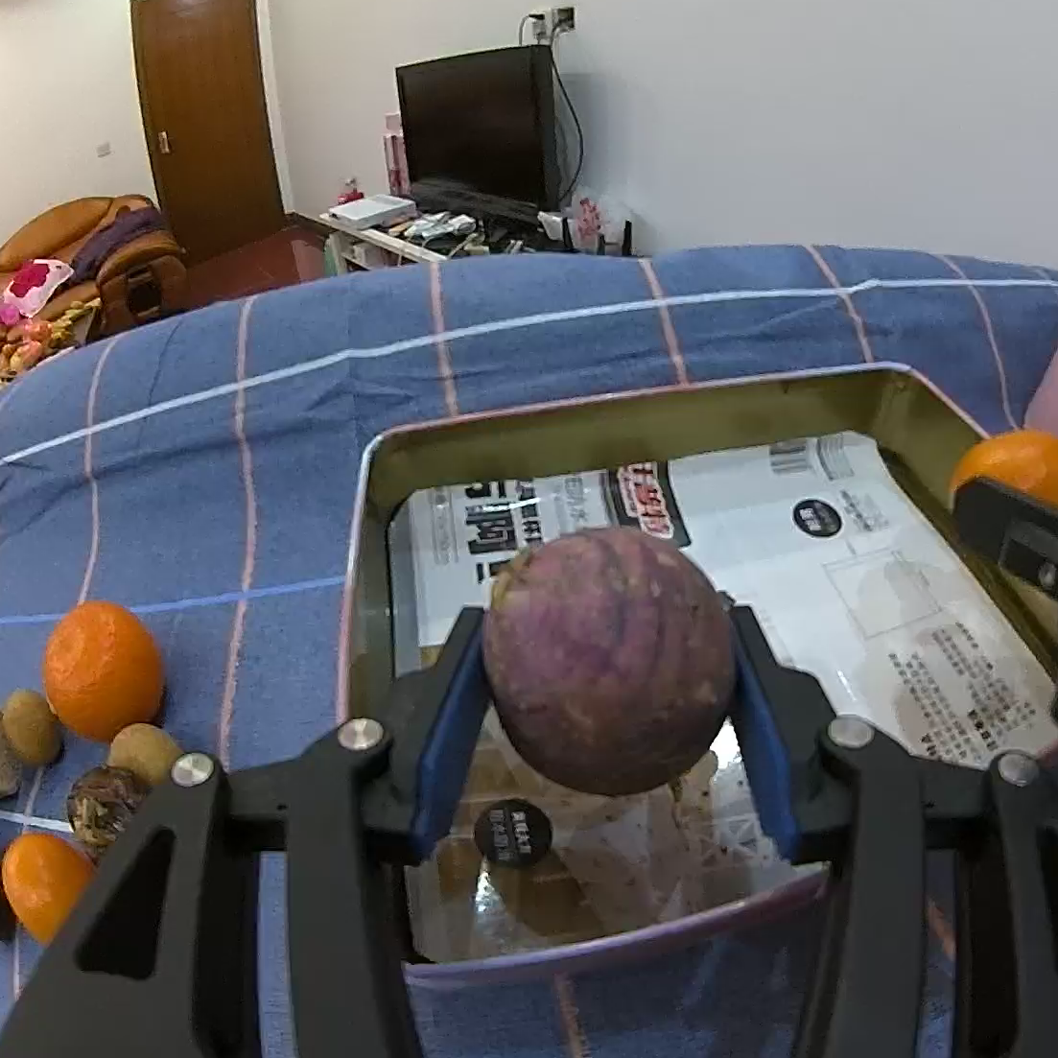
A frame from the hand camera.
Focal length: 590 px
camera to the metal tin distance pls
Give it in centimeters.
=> 20.2
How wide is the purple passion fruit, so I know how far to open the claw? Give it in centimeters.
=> 4.2
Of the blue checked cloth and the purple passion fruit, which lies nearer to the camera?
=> purple passion fruit
